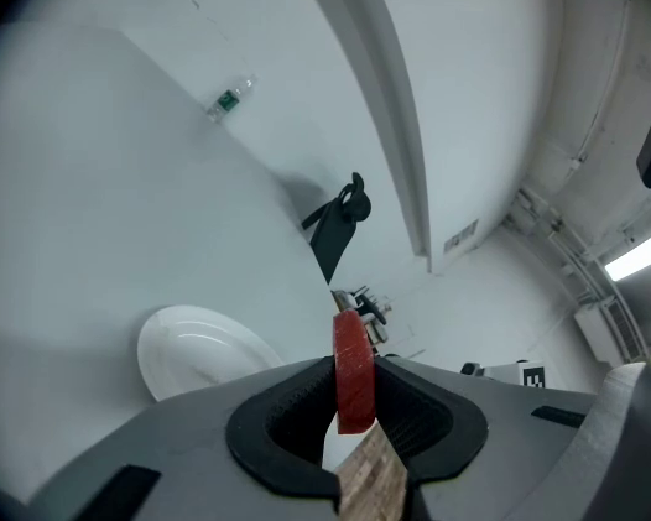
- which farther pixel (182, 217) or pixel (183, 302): pixel (182, 217)
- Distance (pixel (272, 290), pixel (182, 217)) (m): 0.19
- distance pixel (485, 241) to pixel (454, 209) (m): 1.59
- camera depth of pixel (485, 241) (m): 2.31
